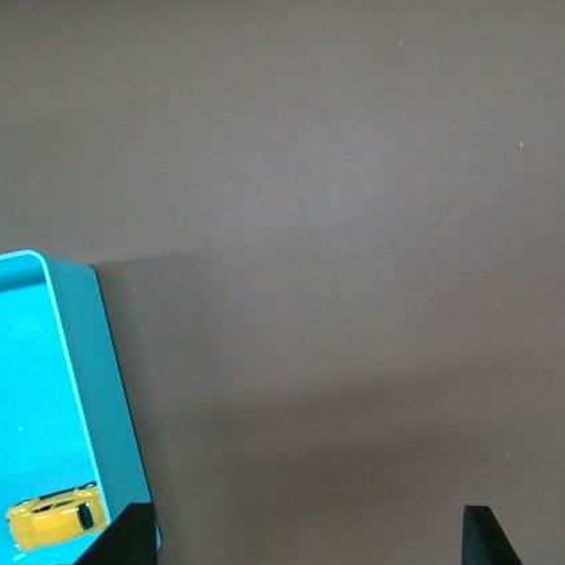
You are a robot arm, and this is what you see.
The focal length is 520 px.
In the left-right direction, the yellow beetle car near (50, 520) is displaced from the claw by 27 centimeters left.
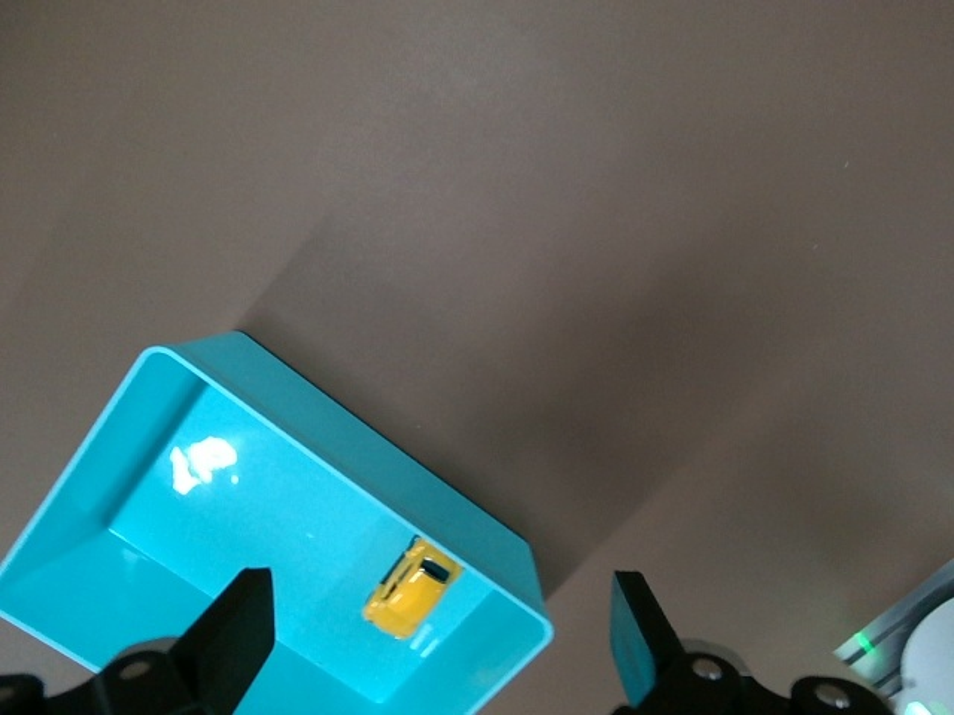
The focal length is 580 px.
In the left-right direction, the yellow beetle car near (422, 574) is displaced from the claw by 4 centimeters left.
